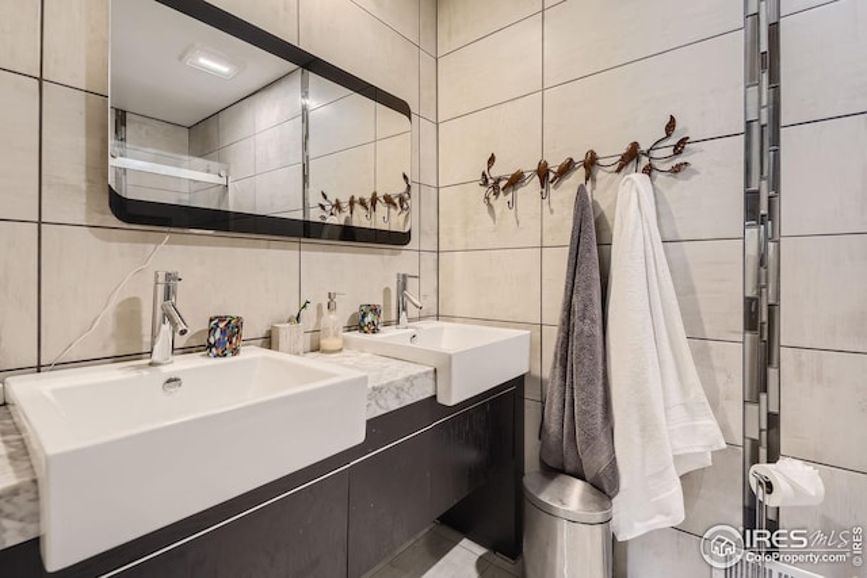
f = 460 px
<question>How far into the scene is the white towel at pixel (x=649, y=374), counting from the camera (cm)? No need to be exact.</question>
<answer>That's 107 centimeters.</answer>
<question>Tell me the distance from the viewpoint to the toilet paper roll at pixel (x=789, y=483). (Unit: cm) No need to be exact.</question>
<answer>I'd estimate 97 centimeters.</answer>
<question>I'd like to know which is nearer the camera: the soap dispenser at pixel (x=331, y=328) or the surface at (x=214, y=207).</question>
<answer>The surface at (x=214, y=207).</answer>
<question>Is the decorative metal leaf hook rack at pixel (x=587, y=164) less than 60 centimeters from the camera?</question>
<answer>no</answer>
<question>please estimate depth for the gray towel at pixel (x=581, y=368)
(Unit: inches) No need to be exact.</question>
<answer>Looks like 45 inches.</answer>
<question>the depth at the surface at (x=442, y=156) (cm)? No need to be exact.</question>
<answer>Around 164 centimeters.</answer>
